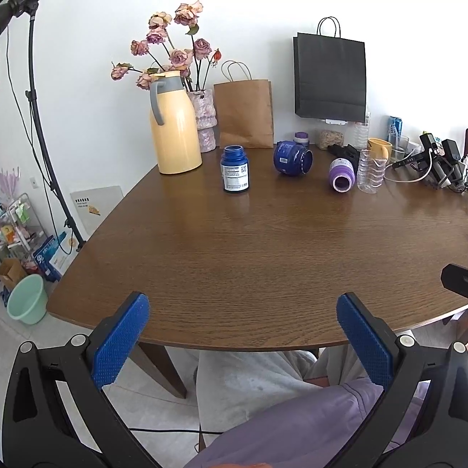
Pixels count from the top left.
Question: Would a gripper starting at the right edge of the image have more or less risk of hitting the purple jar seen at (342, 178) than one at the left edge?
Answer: More

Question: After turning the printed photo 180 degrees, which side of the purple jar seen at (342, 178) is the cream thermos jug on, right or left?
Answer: Right

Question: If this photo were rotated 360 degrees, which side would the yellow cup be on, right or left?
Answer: Right

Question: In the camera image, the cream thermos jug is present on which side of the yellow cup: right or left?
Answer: Left

